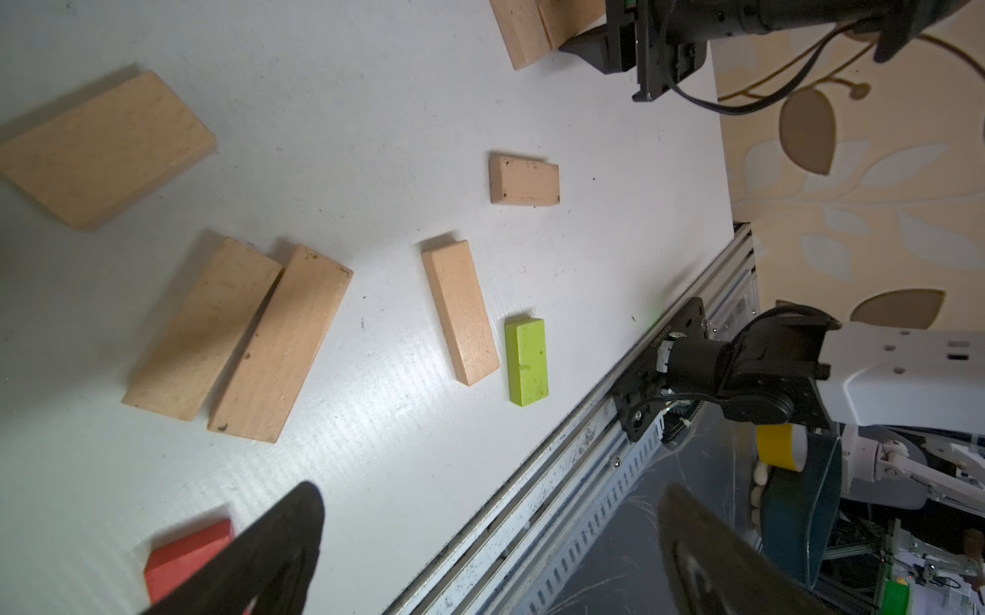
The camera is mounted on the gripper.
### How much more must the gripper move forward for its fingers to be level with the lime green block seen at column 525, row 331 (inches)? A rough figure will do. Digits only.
6

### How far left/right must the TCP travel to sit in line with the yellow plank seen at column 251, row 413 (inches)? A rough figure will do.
left: 4

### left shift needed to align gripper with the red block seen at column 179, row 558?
Yep.

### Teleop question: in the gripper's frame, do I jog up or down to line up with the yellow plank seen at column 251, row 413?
down

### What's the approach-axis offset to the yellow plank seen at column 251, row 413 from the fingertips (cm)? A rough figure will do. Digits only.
6

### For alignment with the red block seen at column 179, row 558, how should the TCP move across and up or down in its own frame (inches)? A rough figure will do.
left: 5, down: 3

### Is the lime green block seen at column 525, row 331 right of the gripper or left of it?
right

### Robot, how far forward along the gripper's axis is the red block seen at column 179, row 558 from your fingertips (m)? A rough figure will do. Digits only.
0.02

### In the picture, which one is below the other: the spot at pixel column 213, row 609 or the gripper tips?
The spot at pixel column 213, row 609.

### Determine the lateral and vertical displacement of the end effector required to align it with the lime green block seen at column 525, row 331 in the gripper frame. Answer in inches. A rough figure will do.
right: 1, down: 2

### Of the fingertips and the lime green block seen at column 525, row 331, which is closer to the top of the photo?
The lime green block seen at column 525, row 331.

